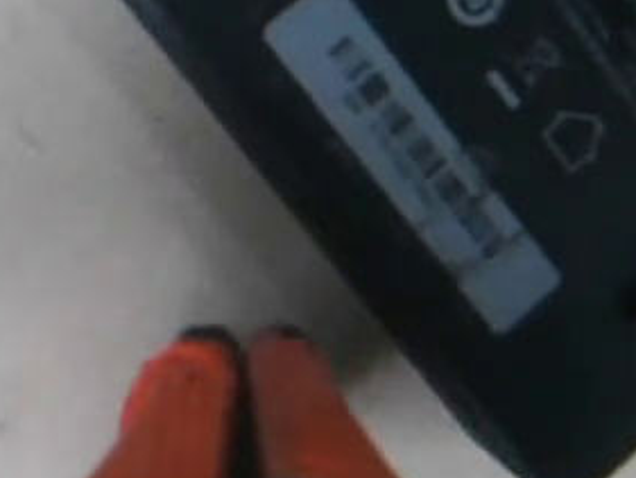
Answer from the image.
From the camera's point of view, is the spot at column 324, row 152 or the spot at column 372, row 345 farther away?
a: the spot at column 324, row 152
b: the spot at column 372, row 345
b
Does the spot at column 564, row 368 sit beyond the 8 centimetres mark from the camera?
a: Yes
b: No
a
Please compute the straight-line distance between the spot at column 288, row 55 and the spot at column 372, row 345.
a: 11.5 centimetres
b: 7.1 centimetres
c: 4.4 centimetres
c
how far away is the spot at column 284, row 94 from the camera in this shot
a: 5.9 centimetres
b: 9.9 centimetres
b
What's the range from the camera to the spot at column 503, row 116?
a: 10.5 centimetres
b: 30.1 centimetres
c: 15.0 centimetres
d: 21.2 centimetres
a
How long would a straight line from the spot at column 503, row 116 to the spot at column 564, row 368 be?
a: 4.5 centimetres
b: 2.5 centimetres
b
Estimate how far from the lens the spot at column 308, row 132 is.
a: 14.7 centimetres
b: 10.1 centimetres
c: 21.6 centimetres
b
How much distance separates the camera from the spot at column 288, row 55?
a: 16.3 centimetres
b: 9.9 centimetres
b
